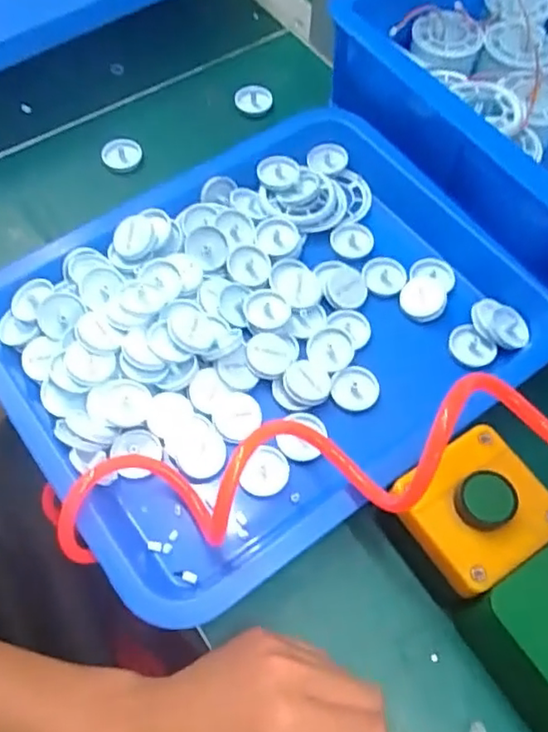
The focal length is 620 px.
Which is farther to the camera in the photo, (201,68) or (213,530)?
(201,68)

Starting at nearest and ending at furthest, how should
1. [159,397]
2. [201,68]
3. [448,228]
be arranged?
[159,397], [448,228], [201,68]

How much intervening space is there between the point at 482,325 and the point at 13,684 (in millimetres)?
352

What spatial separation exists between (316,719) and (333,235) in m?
0.321

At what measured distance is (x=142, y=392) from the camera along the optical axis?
0.382 metres

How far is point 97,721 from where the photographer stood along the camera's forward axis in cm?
28.9

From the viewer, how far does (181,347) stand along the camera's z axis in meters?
0.386

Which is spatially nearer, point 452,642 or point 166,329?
point 452,642

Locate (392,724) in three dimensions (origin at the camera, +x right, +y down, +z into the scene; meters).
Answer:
(0.062, 0.189, 0.318)

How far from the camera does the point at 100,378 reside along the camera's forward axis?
1.248 feet

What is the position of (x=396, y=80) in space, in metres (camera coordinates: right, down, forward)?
(0.090, -0.210, 0.469)

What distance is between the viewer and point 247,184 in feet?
1.534

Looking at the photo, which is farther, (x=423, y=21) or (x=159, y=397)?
(x=423, y=21)

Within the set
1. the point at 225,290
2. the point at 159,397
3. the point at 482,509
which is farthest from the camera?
the point at 225,290

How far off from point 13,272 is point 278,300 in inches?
7.02

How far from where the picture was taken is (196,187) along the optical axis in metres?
0.454

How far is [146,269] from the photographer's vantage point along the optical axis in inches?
16.25

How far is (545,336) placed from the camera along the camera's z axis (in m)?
0.401

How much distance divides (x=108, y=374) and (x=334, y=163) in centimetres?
24.7

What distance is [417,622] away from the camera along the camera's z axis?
13.27 inches

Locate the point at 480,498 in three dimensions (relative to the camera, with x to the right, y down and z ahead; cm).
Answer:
(10.3, 6.6, 30.7)

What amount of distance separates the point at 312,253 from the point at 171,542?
225mm

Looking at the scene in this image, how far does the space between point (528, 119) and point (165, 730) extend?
1.476ft
